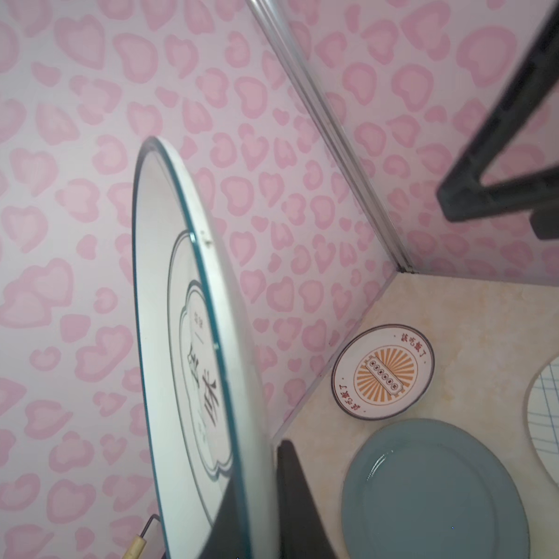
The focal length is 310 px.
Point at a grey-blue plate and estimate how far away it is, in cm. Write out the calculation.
Location: (430, 495)
Edges: (343, 489), (516, 489)
Size in pixels = 516 - 343 = 173 px
Actual size ≈ 21.9 cm
Depth = focal length * actual size / size in pixels = 310 * 21.9 / 173 = 39.2 cm
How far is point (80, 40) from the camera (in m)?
0.485
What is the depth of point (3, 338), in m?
0.467
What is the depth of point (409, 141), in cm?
59.2
